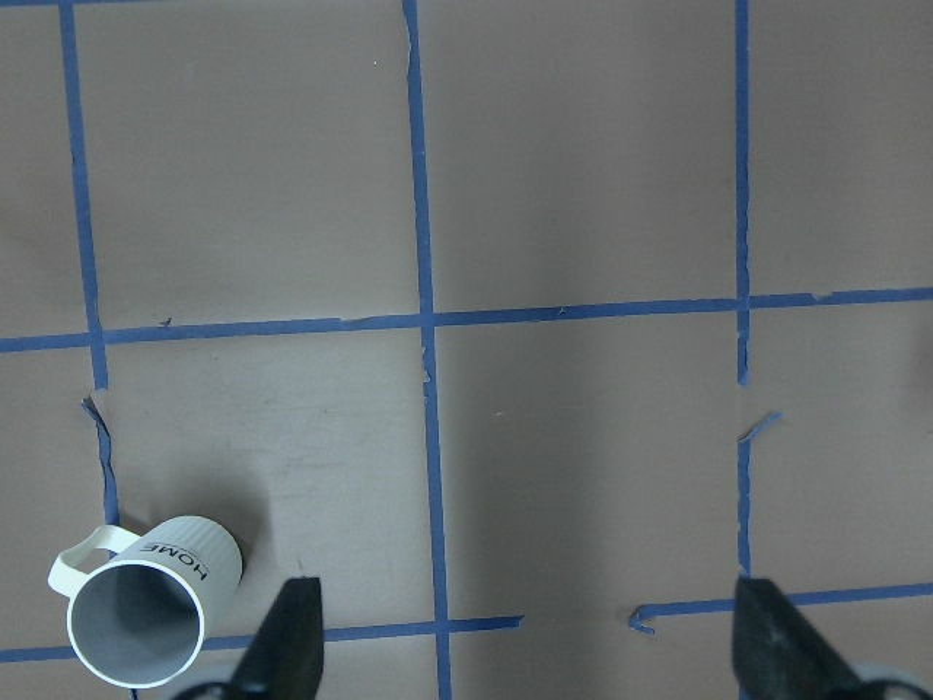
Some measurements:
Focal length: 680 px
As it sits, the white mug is 9.6 cm tall.
